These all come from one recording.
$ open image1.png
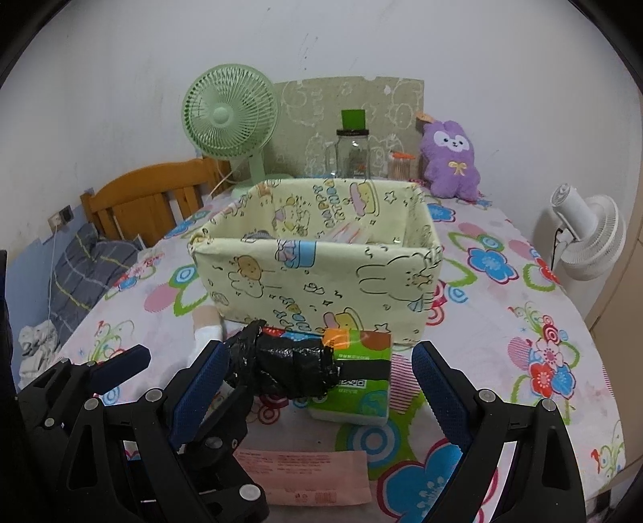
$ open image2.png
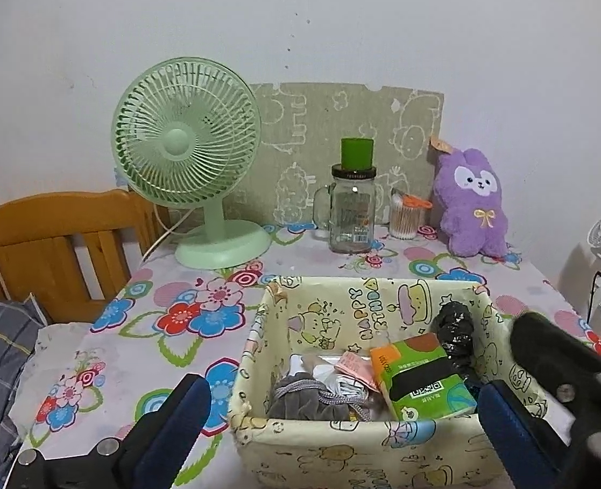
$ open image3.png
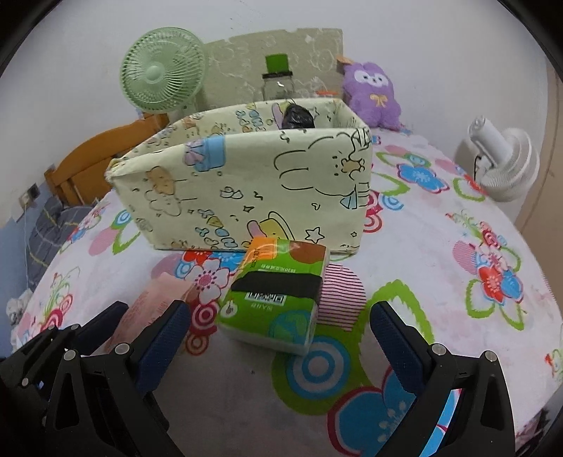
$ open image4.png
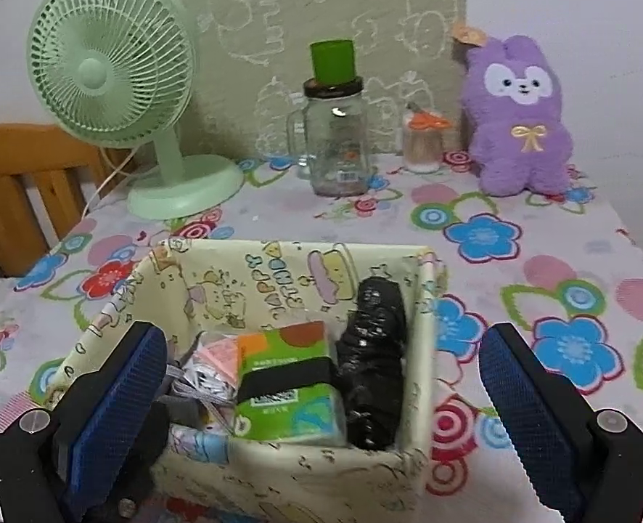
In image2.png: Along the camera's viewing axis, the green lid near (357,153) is four hundred ninety-two millimetres out.
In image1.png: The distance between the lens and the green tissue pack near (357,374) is one hundred fifty-nine millimetres.
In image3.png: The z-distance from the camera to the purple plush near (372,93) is three hundred eighty-six millimetres.
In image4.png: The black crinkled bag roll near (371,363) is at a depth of two hundred forty-four millimetres.
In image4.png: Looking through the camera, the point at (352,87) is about four hundred seventy-seven millimetres away.
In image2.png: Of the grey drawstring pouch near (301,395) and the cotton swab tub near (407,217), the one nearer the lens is the grey drawstring pouch.
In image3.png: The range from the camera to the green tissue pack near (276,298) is one hundred seventeen millimetres.
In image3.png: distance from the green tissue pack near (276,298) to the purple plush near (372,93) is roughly five hundred twelve millimetres
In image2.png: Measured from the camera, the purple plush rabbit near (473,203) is five hundred nineteen millimetres away.
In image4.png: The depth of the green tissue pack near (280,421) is two hundred five millimetres.
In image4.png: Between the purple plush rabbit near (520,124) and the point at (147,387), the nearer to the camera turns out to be the point at (147,387).
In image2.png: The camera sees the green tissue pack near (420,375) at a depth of one hundred ninety-eight millimetres.
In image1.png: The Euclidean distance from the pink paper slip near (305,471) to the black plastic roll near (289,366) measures seventy-one millimetres.
